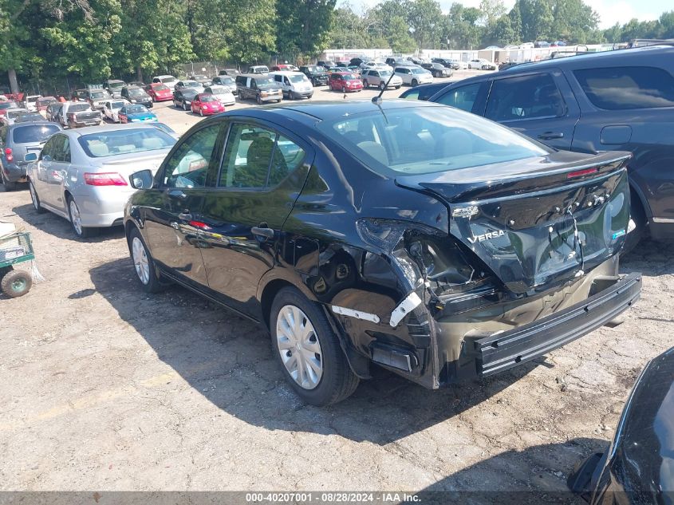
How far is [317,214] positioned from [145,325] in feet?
8.81

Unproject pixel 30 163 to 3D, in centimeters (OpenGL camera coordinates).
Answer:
(-567, 164, -1122)

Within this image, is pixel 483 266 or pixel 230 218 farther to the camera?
pixel 230 218

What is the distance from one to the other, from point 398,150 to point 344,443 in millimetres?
1774

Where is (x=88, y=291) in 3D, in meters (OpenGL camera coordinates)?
(-2.66, -0.42, -6.50)

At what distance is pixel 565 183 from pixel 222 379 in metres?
2.63

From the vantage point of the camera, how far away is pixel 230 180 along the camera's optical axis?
4.35m

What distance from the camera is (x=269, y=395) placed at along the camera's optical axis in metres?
4.03

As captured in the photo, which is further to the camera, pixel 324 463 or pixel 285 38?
pixel 285 38

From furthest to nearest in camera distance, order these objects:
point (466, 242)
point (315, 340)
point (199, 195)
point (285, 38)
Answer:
point (285, 38) > point (199, 195) > point (315, 340) > point (466, 242)

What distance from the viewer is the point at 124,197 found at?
8461 mm

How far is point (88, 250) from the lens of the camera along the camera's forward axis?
8328 mm

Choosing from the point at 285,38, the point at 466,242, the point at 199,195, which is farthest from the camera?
the point at 285,38

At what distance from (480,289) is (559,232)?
596mm

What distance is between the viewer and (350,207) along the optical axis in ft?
10.7

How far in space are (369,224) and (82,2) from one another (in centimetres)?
5256

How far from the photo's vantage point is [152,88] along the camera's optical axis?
47188 mm

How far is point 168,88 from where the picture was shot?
47.4 meters

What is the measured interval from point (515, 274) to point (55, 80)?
59447 mm

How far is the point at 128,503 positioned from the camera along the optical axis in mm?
3078

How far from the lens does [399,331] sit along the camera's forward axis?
300 centimetres

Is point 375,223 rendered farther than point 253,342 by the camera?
No

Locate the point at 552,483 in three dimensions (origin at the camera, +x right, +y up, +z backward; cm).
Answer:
(105, -113, -297)
